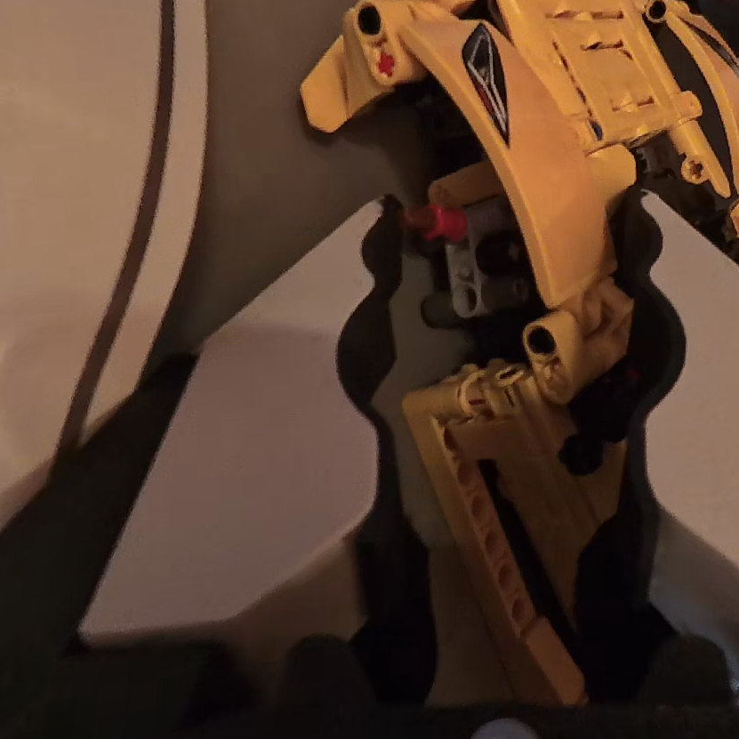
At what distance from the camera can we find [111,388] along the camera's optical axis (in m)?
0.094

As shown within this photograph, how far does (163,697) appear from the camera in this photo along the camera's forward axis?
66mm

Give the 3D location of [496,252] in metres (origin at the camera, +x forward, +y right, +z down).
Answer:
(0.131, 0.025, -0.023)

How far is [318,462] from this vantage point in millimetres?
82

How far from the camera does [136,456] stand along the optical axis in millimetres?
88

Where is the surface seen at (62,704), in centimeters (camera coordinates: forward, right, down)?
(6.8, -2.2, 2.5)

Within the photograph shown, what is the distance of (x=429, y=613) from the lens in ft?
0.495

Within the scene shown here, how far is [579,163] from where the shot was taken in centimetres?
12.2

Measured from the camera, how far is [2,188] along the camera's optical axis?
0.274 ft

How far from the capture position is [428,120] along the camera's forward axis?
15.2 centimetres

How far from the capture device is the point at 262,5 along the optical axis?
0.142 metres
